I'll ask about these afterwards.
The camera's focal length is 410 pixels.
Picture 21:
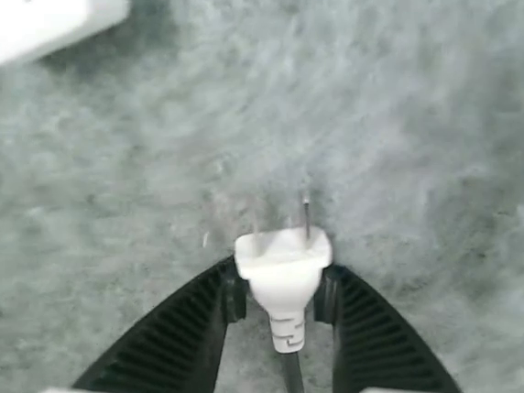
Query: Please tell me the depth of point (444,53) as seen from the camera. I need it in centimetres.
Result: 9.0 cm
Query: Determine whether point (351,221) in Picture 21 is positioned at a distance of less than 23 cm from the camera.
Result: Yes
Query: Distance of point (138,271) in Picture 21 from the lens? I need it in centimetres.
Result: 11.8 cm
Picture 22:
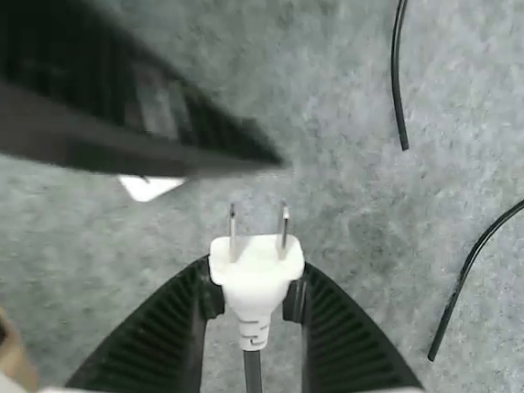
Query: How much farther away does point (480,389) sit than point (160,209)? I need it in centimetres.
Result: 7.4 cm
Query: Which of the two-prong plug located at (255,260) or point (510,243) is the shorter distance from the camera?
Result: The two-prong plug located at (255,260)
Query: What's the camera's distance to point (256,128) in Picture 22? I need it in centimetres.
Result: 18.7 cm
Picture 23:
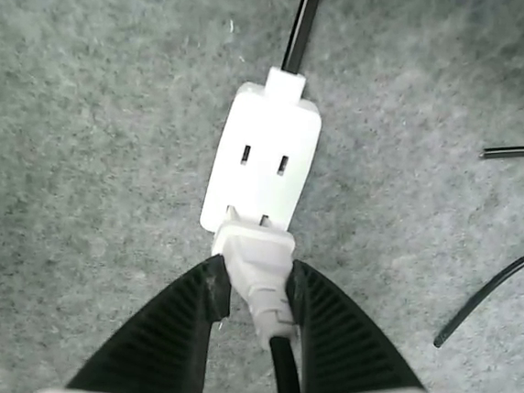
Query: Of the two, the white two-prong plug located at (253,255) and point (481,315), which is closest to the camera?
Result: The white two-prong plug located at (253,255)
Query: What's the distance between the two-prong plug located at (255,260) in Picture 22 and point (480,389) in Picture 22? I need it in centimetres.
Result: 23.6 cm
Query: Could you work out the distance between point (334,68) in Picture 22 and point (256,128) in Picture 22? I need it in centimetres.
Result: 4.4 cm
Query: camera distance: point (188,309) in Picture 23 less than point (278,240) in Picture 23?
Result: Yes
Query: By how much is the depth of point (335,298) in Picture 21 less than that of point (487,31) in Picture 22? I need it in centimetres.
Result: 8.8 cm
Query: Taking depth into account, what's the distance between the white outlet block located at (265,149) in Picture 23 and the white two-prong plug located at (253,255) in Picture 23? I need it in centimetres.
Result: 3.3 cm
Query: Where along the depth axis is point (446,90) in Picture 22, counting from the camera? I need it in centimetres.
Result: 19.9 cm
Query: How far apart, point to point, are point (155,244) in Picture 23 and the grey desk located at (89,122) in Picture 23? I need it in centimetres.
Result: 4.8 cm
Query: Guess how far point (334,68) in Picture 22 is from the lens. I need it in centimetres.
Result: 18.6 cm
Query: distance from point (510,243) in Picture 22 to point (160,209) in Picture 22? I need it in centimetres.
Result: 19.7 cm
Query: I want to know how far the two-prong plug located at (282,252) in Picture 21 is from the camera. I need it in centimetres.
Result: 10.6 cm
